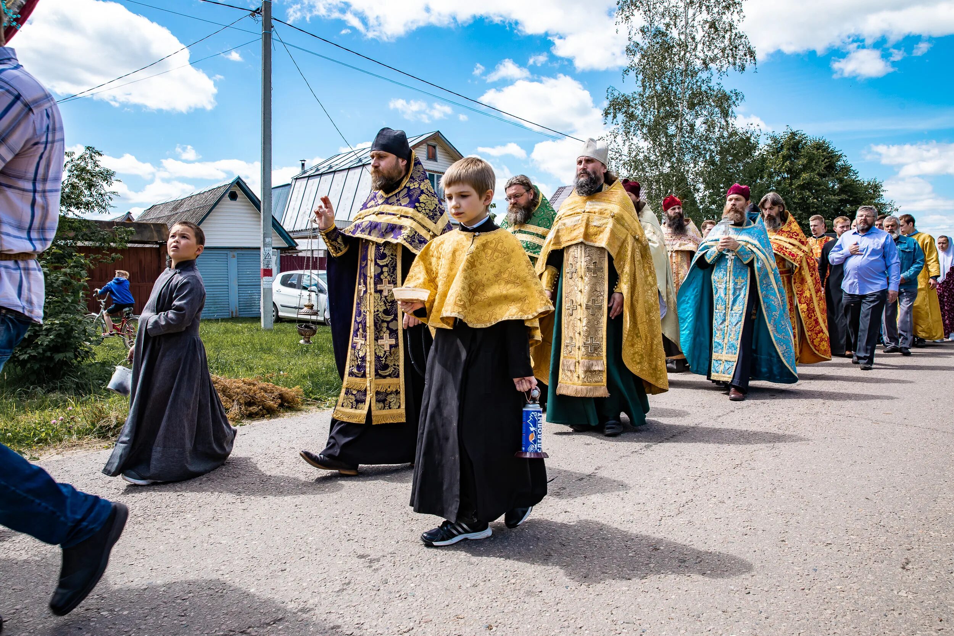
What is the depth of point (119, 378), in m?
4.098
